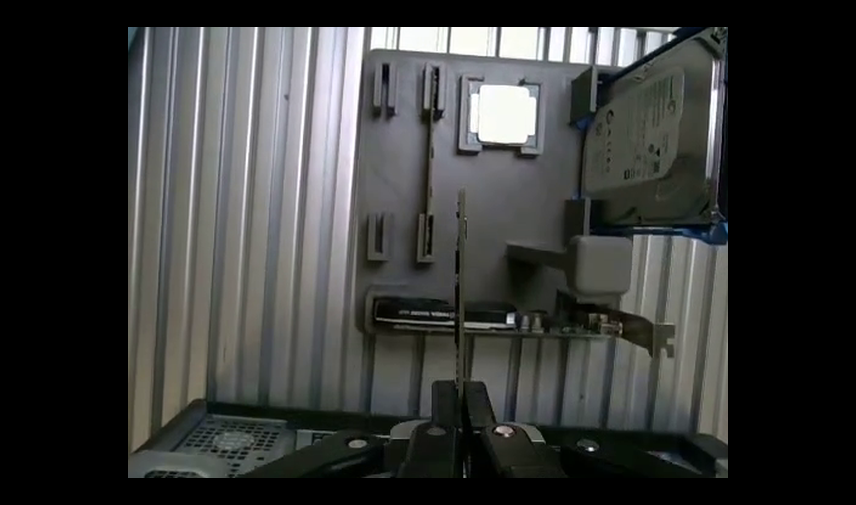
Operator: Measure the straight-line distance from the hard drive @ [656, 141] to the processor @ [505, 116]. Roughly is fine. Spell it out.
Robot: Five inches.
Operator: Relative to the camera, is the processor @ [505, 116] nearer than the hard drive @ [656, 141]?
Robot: No.
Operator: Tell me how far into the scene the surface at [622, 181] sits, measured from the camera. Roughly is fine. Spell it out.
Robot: Twelve inches.
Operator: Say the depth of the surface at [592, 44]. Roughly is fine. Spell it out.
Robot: Fifteen inches.
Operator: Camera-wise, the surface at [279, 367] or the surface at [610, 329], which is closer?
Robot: The surface at [610, 329].
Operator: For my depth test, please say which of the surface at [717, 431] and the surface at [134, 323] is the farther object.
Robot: The surface at [717, 431].
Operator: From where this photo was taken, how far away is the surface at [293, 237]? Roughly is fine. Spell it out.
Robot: Fourteen inches.
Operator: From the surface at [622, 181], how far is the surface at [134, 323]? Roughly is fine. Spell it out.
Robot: Fourteen inches.
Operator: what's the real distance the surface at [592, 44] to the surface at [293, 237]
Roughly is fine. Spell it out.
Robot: Eleven inches.
